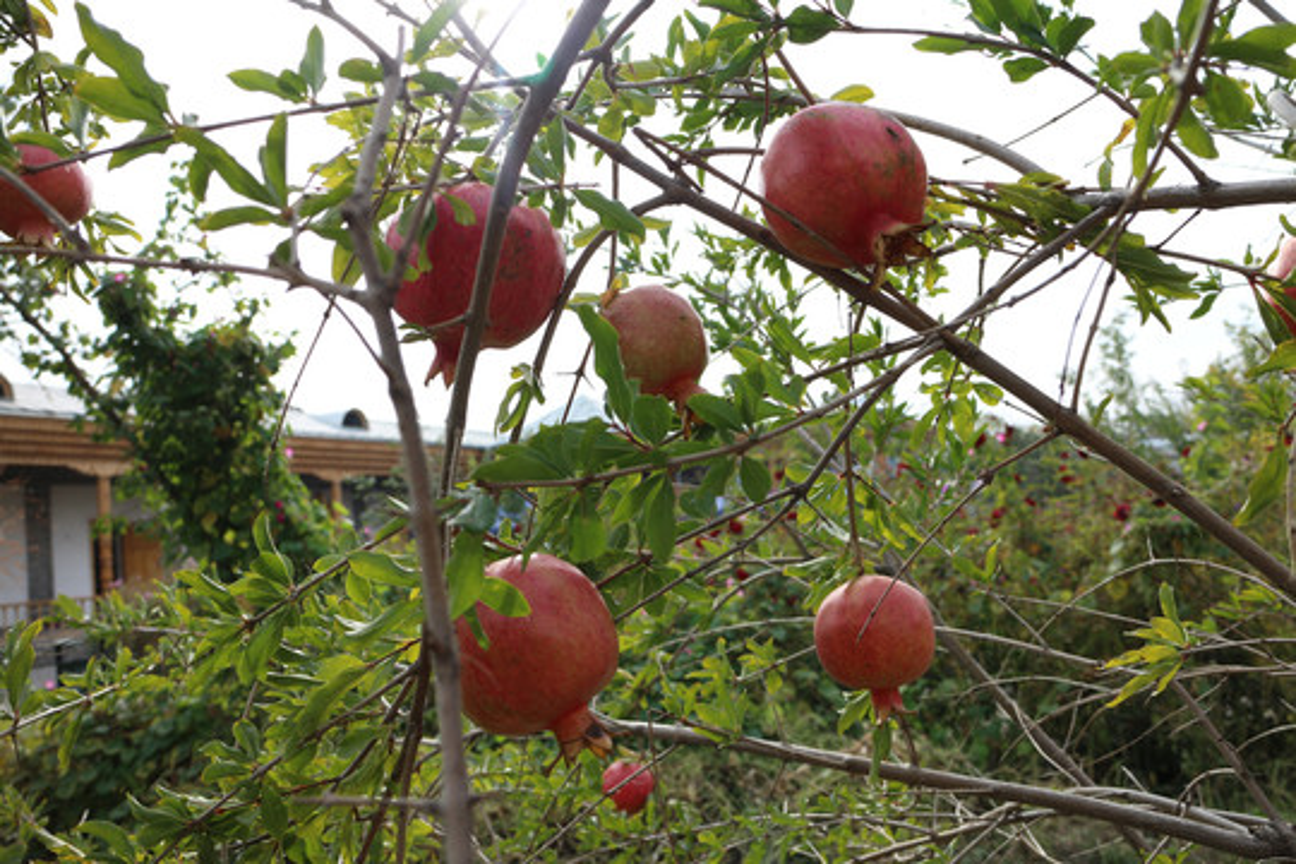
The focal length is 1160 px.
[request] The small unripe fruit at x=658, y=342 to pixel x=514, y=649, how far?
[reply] Around 21.6 centimetres.
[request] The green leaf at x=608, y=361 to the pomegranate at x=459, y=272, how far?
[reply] Around 9.3 centimetres.
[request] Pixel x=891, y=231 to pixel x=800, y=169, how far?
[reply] Around 5.5 centimetres.
